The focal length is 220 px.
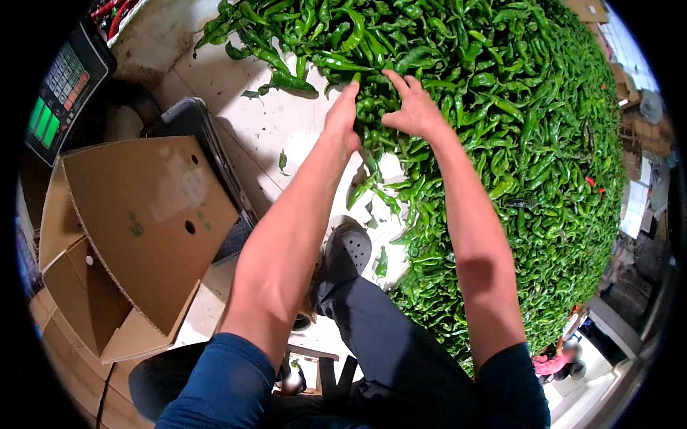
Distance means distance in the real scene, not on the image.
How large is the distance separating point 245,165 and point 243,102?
0.474 feet

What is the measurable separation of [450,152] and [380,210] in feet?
0.917

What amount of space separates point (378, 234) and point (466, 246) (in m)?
0.303

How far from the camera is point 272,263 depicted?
0.227m

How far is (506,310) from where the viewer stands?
0.195m

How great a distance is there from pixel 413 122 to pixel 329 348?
74.2 cm

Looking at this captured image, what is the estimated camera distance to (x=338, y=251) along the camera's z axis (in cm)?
50.7

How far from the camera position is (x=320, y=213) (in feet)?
0.905

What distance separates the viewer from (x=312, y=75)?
396mm

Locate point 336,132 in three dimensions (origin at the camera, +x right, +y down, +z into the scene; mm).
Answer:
(-20, -130, 321)

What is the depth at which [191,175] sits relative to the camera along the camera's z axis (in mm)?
254

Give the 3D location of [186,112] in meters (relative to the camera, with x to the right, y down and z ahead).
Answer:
(-0.302, -0.194, 0.287)

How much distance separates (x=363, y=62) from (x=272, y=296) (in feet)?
1.488

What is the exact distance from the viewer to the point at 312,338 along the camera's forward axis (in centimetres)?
65.2

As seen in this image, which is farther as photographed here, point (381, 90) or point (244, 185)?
point (244, 185)

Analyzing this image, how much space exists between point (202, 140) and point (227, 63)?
0.652 feet

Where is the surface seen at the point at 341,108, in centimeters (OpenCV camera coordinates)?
(-1.4, -17.9, 33.1)

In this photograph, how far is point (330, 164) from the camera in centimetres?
30.7

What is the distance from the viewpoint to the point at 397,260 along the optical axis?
1.972 feet
